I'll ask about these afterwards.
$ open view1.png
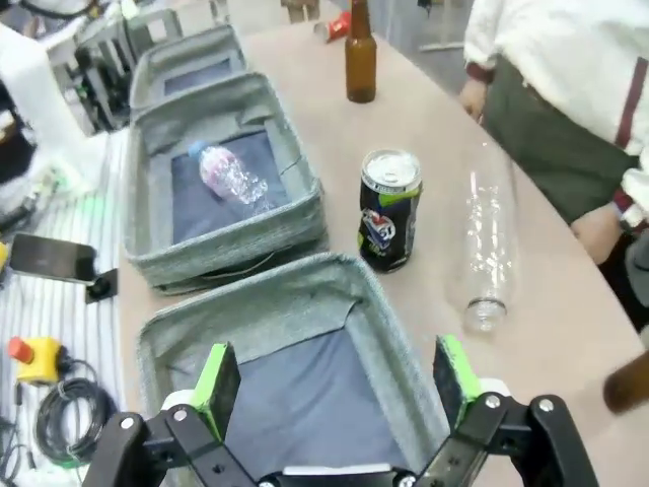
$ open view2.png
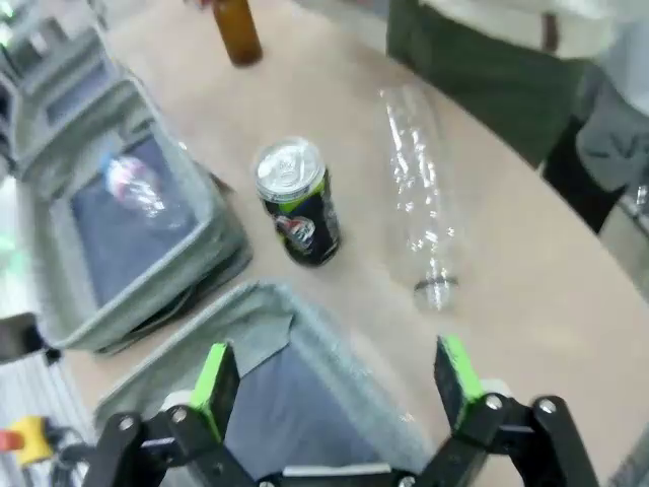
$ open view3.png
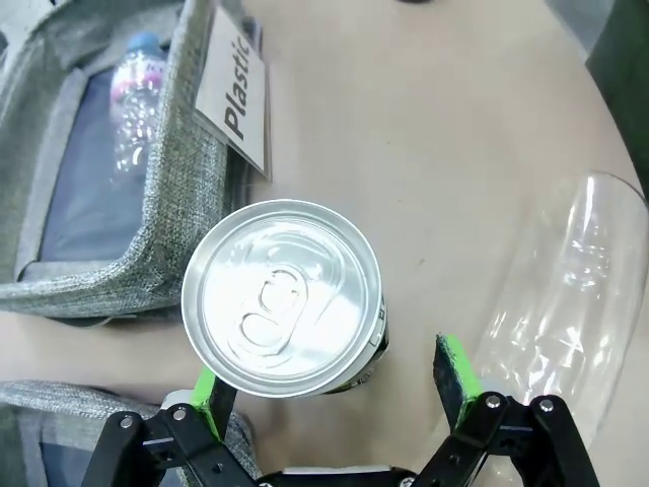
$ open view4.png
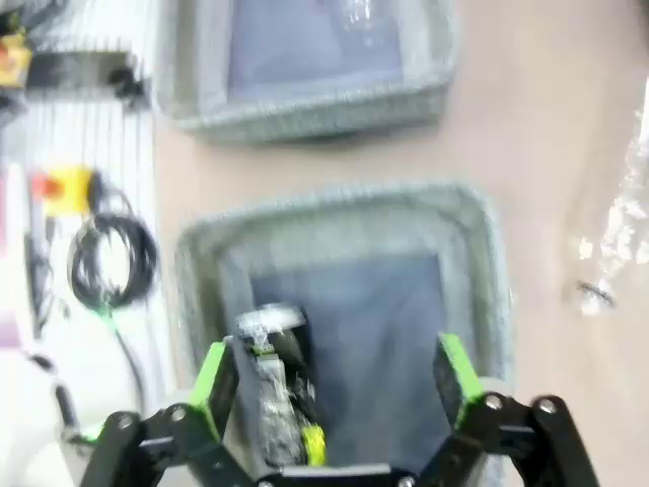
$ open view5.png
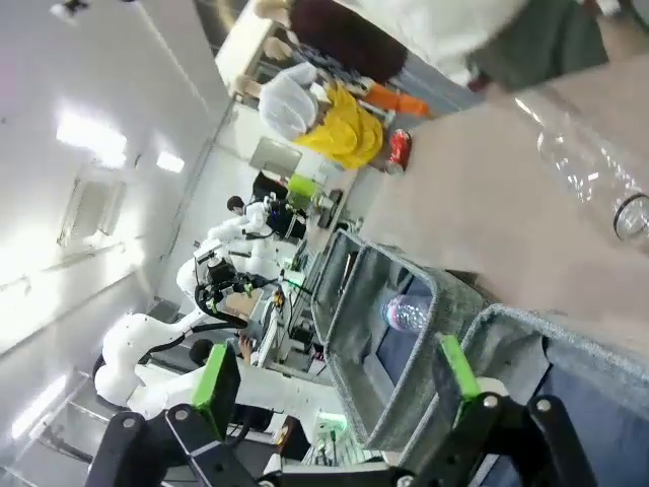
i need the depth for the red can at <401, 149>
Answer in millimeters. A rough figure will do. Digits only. 921
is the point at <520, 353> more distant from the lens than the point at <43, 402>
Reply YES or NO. NO.
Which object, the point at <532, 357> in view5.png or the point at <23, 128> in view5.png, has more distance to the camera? point at <23, 128> in view5.png
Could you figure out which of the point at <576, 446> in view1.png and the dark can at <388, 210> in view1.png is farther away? dark can at <388, 210> in view1.png
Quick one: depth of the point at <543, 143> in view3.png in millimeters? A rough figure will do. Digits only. 238
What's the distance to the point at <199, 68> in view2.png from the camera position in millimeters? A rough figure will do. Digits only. 537
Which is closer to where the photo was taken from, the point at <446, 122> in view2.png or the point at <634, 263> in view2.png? point at <446, 122> in view2.png
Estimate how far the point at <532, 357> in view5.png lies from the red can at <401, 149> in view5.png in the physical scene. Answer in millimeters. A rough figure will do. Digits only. 730
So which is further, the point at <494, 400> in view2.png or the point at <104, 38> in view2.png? point at <104, 38> in view2.png
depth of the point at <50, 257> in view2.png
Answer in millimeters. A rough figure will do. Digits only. 367
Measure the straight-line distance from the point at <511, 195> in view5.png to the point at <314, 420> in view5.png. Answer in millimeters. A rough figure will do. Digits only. 783
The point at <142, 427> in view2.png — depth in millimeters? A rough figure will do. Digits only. 84
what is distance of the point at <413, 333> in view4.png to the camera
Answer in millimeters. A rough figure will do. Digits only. 292
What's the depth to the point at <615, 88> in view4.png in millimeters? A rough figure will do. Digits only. 270
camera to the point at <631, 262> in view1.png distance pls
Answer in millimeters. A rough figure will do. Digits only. 749
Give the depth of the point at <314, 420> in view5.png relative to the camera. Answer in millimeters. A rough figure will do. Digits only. 939
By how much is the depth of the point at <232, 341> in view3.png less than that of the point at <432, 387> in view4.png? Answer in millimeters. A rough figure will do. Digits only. 196
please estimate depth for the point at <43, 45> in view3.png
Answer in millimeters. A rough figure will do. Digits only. 253
